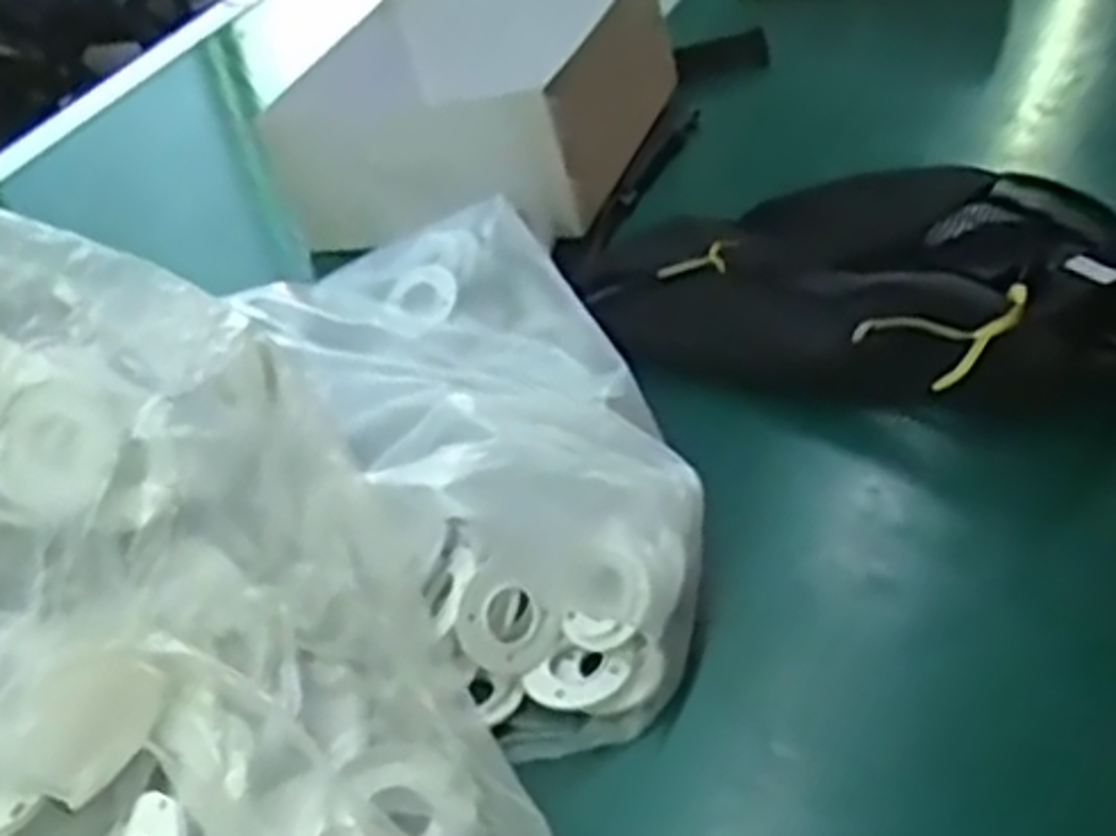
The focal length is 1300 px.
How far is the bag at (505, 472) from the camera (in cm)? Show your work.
Edges: (380, 248), (658, 714)
Physical size ~ 24.5 cm
Size in pixels = sqrt((658 - 380)**2 + (714 - 248)**2) = 543 px
Depth = focal length * physical size / size in pixels = 1300 * 24.5 / 543 = 58.7 cm
